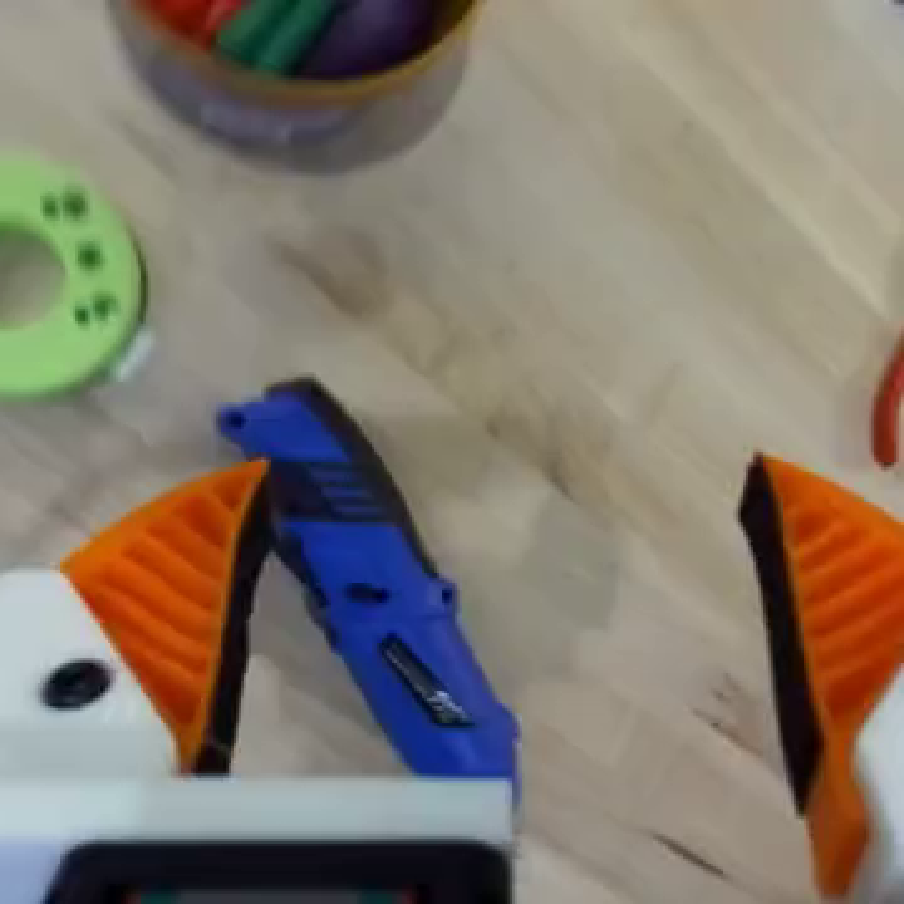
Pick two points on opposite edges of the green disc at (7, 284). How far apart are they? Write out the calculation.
Real span ≈ 8.8 cm
Edges: (7, 156), (7, 395)
Span in pixels = 395 − 156 = 239 px
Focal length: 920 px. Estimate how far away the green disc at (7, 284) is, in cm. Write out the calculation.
Distance = focal length × real span / span in pixels = 920 × 8.8 / 239 = 33.9 cm
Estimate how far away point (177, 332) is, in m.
0.377
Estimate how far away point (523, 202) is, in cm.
42.4
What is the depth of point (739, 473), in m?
0.466
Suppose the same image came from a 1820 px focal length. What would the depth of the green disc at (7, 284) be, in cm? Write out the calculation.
Distance = focal length × real span / span in pixels = 1820 × 8.8 / 239 = 67.0 cm
